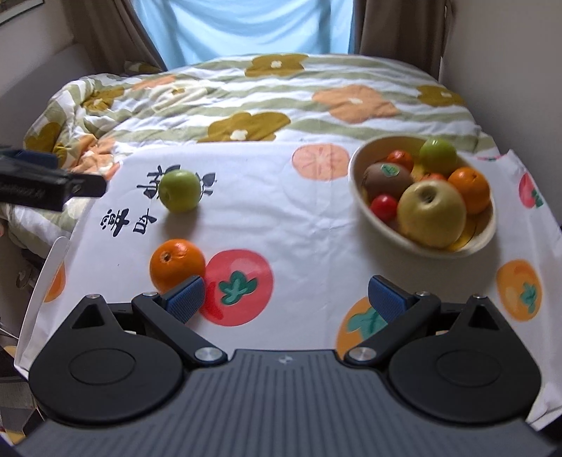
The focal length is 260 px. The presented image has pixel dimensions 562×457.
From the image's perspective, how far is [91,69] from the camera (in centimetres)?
109.4

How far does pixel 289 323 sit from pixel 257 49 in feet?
5.056

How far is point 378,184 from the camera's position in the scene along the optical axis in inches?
10.60

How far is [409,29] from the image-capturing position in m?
1.012

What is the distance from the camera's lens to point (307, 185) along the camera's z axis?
0.321 m

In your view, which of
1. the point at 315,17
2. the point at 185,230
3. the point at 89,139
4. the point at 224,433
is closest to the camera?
the point at 224,433

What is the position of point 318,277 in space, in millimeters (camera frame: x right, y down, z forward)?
(32, 59, 245)

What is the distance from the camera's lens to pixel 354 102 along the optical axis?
2.585 ft

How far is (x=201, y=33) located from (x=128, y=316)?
65.27 inches

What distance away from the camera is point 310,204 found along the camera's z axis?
302 millimetres

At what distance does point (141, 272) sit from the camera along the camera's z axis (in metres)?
0.256

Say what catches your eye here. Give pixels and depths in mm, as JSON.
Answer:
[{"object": "bowl", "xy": [383, 225], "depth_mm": 236}, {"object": "orange", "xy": [176, 264], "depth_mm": 216}]

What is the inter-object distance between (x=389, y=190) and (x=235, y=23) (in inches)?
57.83

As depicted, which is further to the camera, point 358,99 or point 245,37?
point 245,37

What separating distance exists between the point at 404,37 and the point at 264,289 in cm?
147.3

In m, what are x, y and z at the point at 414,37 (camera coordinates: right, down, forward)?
(0.704, -0.967, 1.041)

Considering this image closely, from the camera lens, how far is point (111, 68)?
1225 mm
